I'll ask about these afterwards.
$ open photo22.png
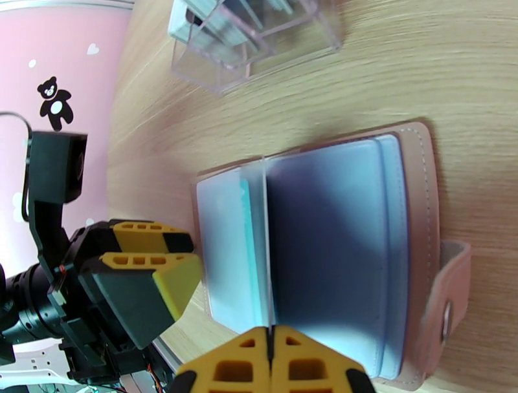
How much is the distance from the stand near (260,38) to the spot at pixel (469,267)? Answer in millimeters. 122 millimeters.
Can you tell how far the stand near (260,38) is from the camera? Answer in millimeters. 103 millimeters.
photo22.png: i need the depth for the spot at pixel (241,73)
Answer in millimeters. 149 millimeters.
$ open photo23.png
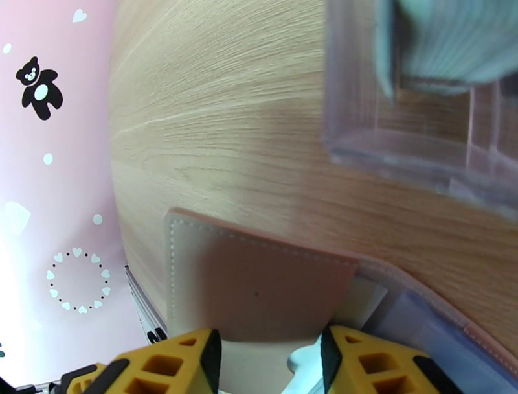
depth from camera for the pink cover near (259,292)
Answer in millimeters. 80 millimeters.
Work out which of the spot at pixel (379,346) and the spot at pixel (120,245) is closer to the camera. The spot at pixel (379,346).
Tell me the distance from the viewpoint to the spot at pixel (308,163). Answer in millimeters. 95 millimeters.
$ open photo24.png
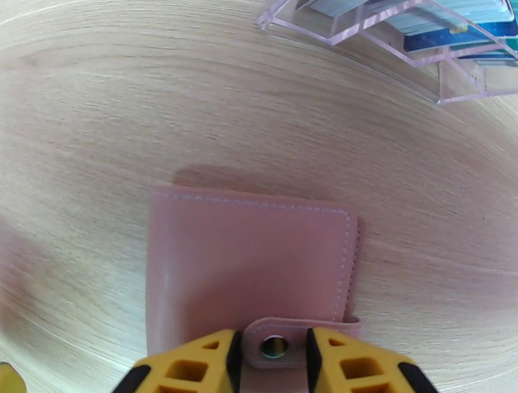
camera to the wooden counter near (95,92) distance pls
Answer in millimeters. 100 millimeters.
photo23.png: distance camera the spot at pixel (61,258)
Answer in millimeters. 442 millimeters.
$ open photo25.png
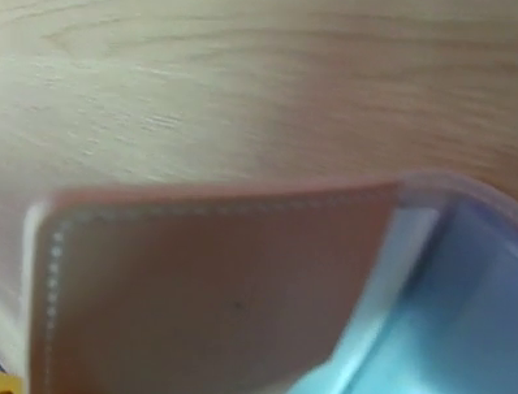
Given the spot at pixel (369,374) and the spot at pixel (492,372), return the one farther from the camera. The spot at pixel (369,374).
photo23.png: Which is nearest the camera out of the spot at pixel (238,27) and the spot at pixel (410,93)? The spot at pixel (410,93).
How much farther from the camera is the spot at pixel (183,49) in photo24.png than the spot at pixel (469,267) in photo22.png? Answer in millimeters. 32 millimeters.
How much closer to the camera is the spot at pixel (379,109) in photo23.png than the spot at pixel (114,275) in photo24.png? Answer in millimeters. 30 millimeters.
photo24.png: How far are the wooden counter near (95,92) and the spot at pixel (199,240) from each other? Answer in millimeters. 81 millimeters.
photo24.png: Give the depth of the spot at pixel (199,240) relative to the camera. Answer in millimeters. 90 millimeters.
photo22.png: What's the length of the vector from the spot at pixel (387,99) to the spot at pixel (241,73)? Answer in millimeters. 92 millimeters.
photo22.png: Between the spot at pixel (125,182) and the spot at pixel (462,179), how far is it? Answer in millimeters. 417 millimeters.
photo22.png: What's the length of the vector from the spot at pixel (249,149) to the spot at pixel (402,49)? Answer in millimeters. 99 millimeters.
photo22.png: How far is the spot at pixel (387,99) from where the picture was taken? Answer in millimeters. 92 millimeters.
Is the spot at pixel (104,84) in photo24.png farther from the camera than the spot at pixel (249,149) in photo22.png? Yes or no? No.
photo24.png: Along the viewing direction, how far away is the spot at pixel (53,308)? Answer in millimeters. 97 millimeters.
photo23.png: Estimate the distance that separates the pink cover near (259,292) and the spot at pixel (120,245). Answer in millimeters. 559 millimeters.
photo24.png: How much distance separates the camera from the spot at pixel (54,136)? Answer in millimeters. 99 millimeters.
